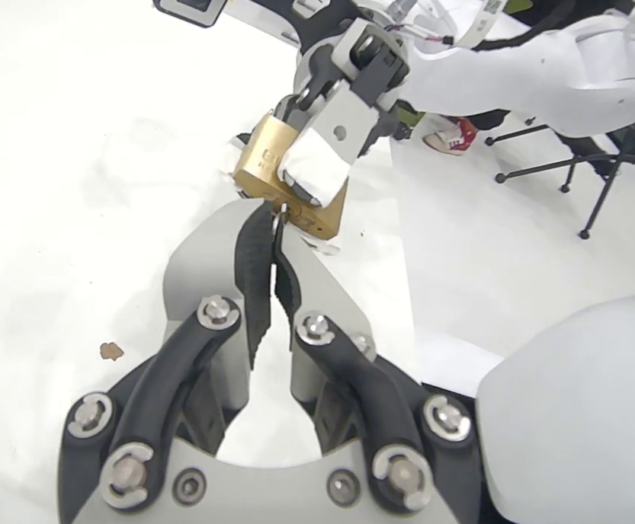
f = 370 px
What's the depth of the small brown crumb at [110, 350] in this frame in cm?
about 22.0cm
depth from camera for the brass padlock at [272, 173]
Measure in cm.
about 12.4cm
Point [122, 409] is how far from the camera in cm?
about 7.2cm
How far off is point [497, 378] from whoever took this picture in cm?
about 40.3cm
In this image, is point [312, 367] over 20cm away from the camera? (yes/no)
no
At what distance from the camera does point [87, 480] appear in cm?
about 6.2cm
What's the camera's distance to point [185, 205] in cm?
about 30.9cm
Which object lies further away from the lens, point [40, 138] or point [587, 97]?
point [587, 97]
